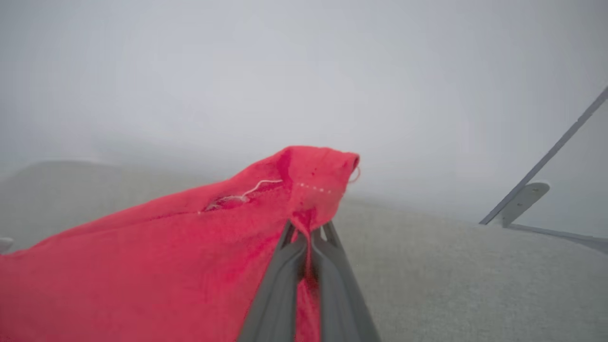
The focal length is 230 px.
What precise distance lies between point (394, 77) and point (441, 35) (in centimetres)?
7.2

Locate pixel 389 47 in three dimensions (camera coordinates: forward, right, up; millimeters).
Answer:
(285, 107, 150)

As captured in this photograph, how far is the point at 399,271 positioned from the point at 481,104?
25.4 centimetres

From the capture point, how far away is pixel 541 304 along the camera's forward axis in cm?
22.6

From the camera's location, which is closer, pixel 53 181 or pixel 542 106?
pixel 542 106

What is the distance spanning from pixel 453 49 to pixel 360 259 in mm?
270

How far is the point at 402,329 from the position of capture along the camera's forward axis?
0.724ft

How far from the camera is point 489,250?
0.267 meters

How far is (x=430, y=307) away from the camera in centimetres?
23.2

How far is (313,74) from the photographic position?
1.104ft

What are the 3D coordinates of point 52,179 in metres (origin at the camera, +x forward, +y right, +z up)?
(0.421, -0.479, -0.021)

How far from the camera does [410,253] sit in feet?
0.884

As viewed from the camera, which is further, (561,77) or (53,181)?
(53,181)

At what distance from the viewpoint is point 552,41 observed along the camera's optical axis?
0.235 m

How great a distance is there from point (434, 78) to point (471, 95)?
59 millimetres

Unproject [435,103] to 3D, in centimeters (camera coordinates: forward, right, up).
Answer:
(33.0, 18.9, 9.3)

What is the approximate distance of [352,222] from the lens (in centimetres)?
30.2

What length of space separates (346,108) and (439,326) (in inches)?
11.63

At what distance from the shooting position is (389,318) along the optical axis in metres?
0.228

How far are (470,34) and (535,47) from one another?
7.2cm

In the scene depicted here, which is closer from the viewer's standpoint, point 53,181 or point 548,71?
point 548,71
